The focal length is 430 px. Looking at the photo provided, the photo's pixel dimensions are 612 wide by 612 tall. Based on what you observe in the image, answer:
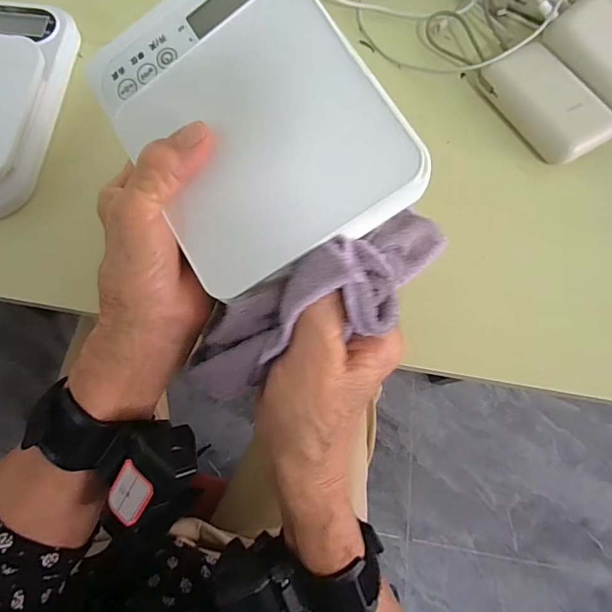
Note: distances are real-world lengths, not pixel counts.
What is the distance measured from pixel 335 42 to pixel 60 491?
28.0 cm

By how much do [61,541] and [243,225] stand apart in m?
0.219

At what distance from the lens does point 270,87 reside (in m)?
0.207

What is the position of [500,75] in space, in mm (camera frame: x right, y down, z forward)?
(155, -190, 353)

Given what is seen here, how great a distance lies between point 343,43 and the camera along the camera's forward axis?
0.657 ft

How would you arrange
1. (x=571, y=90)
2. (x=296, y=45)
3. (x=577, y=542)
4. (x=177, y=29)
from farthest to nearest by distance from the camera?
(x=577, y=542) > (x=571, y=90) > (x=177, y=29) > (x=296, y=45)

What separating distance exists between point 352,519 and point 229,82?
0.242m

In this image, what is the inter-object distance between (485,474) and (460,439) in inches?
3.16

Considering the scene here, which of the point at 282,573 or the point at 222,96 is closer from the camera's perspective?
the point at 222,96

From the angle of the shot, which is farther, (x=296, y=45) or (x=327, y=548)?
(x=327, y=548)

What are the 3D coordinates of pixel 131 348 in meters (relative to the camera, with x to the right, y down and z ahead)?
(-0.092, 0.020, 0.221)

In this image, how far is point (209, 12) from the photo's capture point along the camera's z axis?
22.5cm

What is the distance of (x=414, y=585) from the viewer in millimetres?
953

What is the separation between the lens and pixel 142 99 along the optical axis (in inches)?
8.45

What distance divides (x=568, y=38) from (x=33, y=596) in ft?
1.788

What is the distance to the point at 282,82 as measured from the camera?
206mm

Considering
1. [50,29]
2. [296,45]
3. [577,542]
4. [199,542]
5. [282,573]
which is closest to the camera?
[296,45]

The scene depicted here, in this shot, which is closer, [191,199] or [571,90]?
[191,199]

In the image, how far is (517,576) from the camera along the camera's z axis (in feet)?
3.232

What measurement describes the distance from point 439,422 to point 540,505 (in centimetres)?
25.4

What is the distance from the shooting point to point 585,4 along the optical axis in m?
0.361

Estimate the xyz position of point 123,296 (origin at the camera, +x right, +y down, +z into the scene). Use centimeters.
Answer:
(-9.2, -0.6, 20.7)

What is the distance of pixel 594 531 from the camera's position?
1.029m
